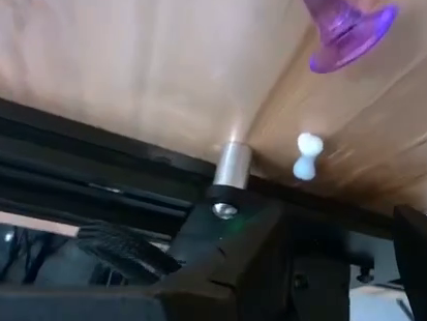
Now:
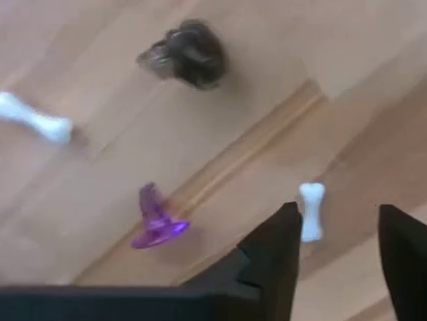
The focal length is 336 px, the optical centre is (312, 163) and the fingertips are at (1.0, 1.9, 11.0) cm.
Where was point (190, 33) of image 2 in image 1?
out of view
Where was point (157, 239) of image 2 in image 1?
[353, 52]
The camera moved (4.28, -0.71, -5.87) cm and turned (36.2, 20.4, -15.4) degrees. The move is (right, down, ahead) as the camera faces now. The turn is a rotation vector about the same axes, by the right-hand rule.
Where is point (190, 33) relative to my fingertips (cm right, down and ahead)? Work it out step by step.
Same point in image 1: out of view, so can't triangulate
Estimated depth ≈ 10.5 cm
Right of the camera = (x − centre x) × depth / focal length = (190 − 312) × 10.5 / 336 = -3.8 cm
Down from the camera = (y − centre y) × depth / focal length = (33 − 163) × 10.5 / 336 = -4.1 cm
From the fingertips = (right, down, depth) − fingertips = (-3.8, -4.1, 10.5) − (1.0, 1.9, 11.0) = (-4.8, -6.0, -0.5) cm
Between the fingers? no
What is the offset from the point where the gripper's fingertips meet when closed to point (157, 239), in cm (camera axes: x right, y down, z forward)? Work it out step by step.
Same point in image 1: (353, 52)
Lens distortion: small
With the camera's turn undone = (353, 52) rotated by (-36.2, -20.4, 15.4) degrees = (228, 270)
Parallax in x = 228 − 157 = 71 px
Pixels from centre = 228 − 312 = -84 px
Depth = (focal length × move right − pixels from centre × move ahead) / parallax = (336 × 4.28 − (-84) × (-5.87)) / 71 = (1438.08 − 493.08) / 71 = 945 / 71 = 13.3 cm
Right of the camera = (x − centre x) × depth / focal length = (157 − 312) × 13.3 / 336 = -6.1 cm
Down from the camera = (y − centre y) × depth / focal length = (239 − 163) × 13.3 / 336 = 3.0 cm
From the fingertips = (right, down, depth) − fingertips = (-6.1, 3.0, 13.3) − (1.0, 1.9, 11.0) = (-7.1, 1.1, 2.3) cm
Between the fingers? no
